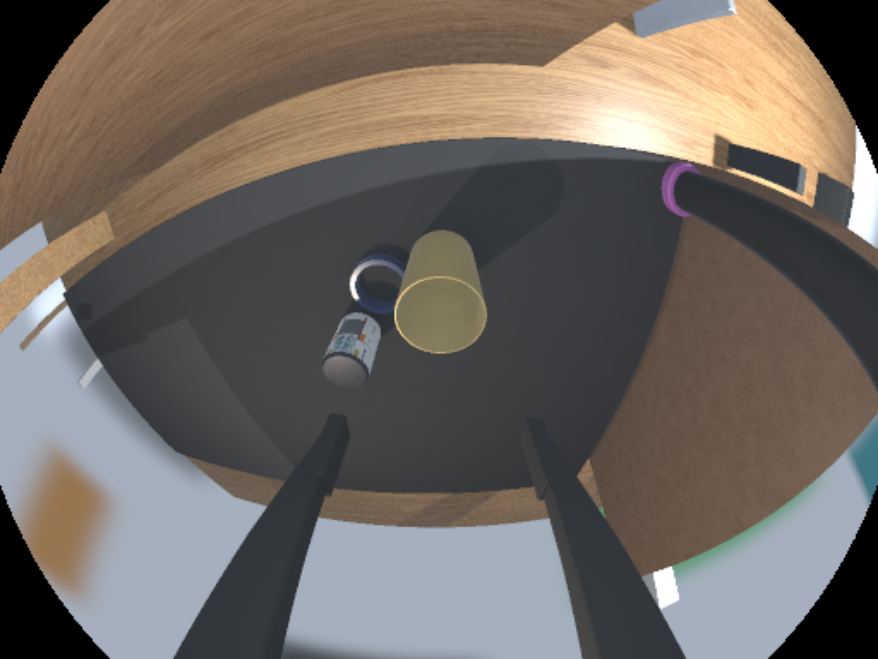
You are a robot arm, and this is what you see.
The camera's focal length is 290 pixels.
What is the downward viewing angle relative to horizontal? 54°
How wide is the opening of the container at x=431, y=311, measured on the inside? 9.1 cm
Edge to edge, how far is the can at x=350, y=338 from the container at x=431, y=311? 10.5 cm
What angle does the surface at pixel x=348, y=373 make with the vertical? 90°
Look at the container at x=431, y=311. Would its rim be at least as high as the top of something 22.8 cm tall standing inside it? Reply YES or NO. NO
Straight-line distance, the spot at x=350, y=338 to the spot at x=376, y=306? 6.9 cm
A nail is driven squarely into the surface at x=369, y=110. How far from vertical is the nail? 0°
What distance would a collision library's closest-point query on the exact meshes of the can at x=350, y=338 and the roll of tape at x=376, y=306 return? 2.2 cm
